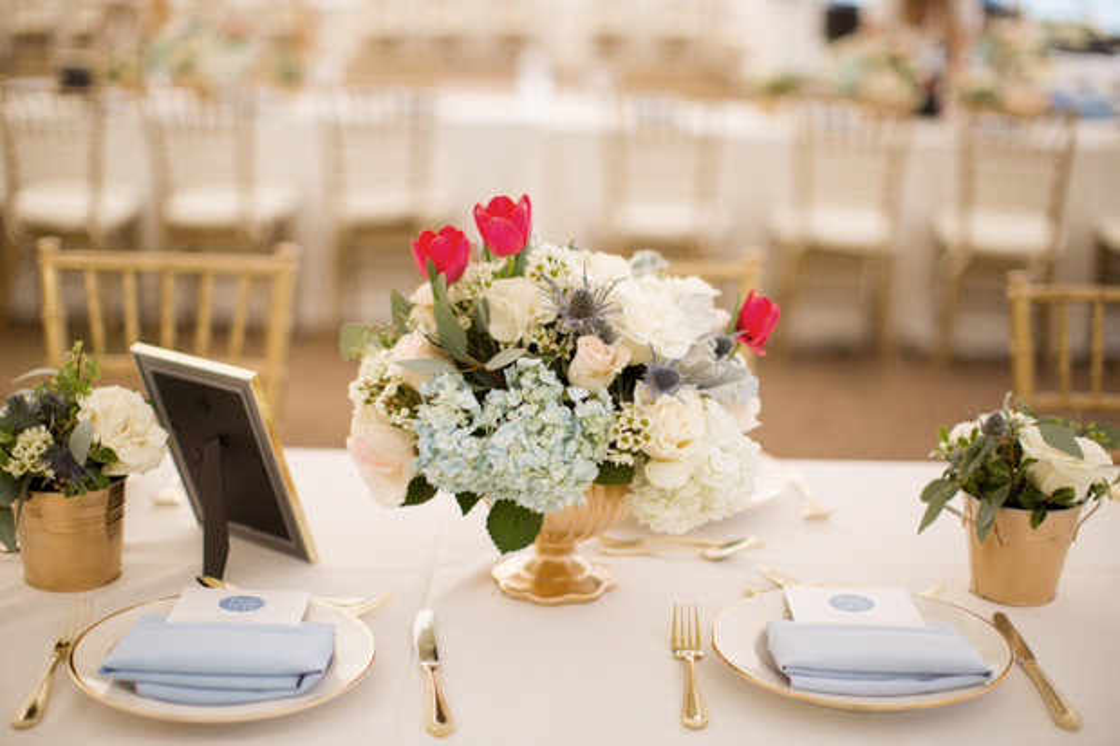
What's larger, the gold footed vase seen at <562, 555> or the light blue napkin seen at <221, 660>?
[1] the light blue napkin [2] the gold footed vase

[1] the light blue napkin

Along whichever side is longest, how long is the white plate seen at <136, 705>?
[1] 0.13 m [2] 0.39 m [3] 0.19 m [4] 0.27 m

[4] 0.27 m

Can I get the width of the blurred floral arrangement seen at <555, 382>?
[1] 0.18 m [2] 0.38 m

[2] 0.38 m

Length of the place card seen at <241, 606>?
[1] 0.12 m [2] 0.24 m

[1] 0.12 m

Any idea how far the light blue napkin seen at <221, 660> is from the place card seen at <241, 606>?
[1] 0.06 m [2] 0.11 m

[2] 0.11 m

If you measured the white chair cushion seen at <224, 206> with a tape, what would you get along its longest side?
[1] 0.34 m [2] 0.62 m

[1] 0.34 m

